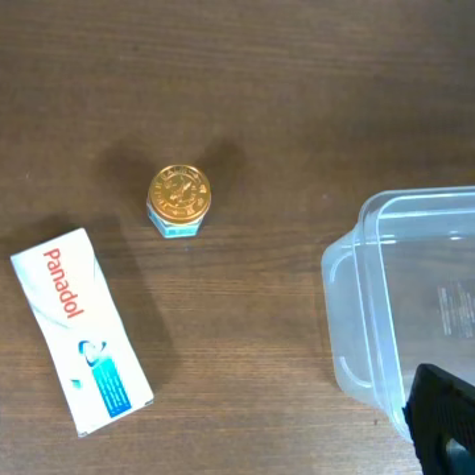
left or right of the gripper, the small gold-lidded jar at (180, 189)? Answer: left
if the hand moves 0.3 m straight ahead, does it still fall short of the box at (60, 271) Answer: no
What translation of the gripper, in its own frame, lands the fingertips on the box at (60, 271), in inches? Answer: 3.7 in left, 2.7 in down, 6.6 in forward
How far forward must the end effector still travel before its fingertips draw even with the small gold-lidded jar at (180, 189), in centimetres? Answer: about 18.9 cm
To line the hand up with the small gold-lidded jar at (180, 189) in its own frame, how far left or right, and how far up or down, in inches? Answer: 0.7 in left, 0.8 in down
